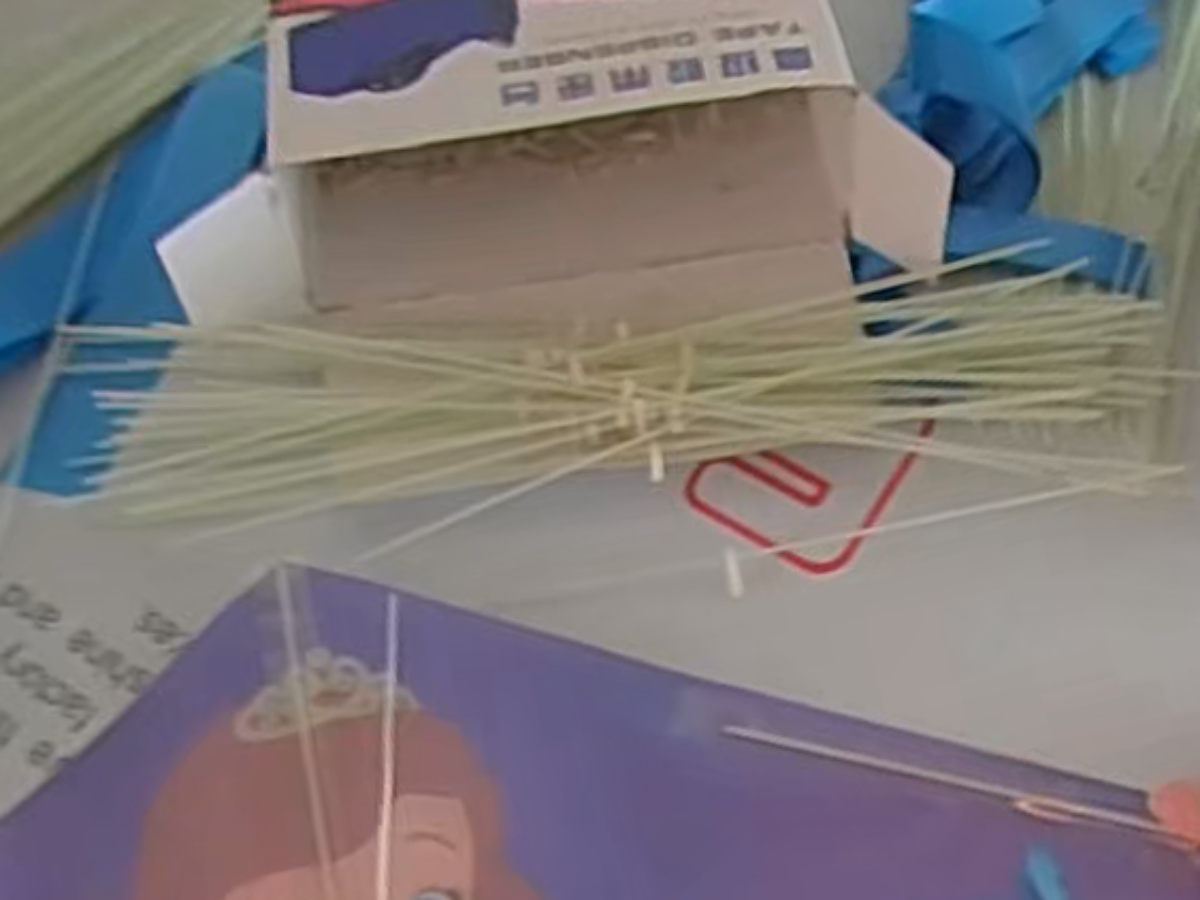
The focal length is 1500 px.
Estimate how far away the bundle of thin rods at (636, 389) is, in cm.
55.3
